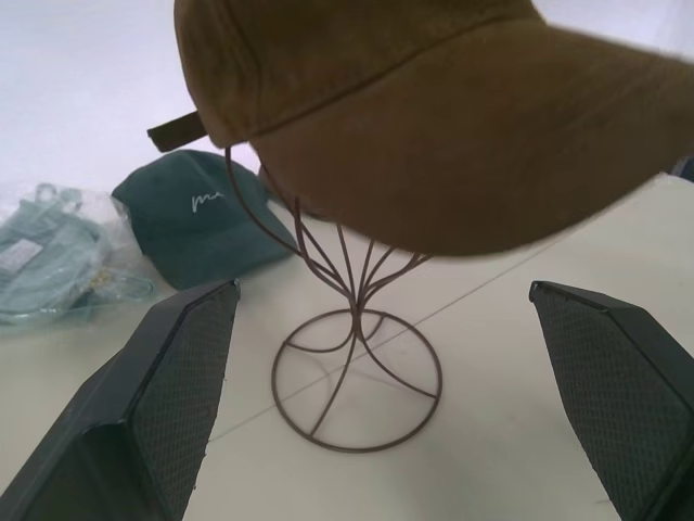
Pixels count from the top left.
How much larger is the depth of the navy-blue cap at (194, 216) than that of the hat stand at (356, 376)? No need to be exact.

113mm

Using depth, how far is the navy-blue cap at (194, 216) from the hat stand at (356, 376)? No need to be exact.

270mm

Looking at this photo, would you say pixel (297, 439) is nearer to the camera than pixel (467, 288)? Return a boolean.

true

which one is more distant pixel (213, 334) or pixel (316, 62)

pixel (316, 62)

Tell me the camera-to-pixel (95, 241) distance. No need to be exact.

468mm

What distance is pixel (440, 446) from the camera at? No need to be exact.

337mm

